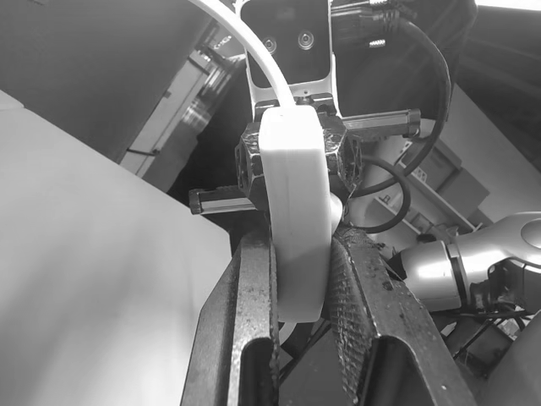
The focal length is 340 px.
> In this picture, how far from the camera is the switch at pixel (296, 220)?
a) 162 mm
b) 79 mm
b)
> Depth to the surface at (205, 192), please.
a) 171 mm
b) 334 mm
a)
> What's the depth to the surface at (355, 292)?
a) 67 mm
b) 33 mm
a)
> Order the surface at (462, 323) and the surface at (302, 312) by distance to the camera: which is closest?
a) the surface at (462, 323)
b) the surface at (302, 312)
b)
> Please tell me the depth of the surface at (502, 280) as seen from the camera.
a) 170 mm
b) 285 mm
b)
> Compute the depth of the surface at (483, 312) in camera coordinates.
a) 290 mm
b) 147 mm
a)
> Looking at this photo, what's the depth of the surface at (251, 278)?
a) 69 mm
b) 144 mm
a)
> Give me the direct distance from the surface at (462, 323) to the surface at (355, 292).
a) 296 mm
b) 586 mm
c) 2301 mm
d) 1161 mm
a)
